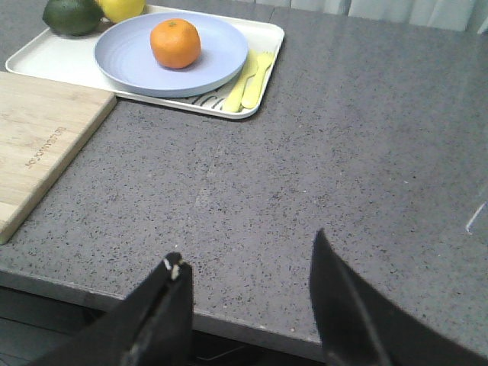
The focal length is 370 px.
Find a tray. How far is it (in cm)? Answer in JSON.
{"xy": [51, 56], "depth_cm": 58.4}
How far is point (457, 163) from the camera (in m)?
0.460
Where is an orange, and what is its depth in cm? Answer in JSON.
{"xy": [175, 38], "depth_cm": 52.5}
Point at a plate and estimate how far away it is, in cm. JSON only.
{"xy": [124, 57], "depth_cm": 58.5}
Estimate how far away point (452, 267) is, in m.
0.361
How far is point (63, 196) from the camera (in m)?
0.404
